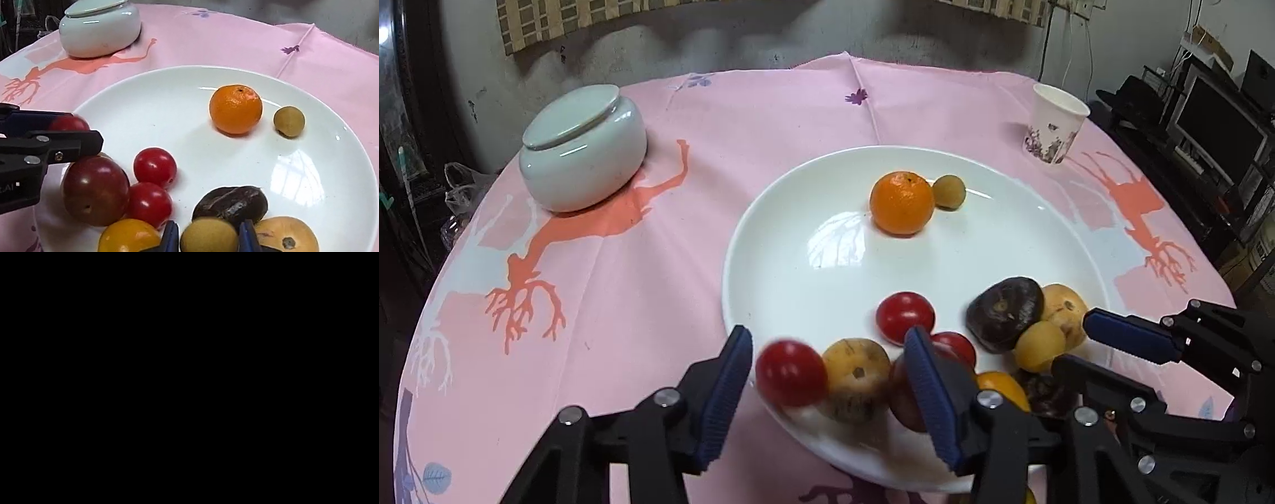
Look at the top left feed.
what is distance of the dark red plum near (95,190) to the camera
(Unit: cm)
The dark red plum near (95,190) sits about 12.4 cm away.
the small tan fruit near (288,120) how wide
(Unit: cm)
Just about 2.9 cm.
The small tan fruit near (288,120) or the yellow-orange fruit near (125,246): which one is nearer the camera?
The yellow-orange fruit is closer to the camera.
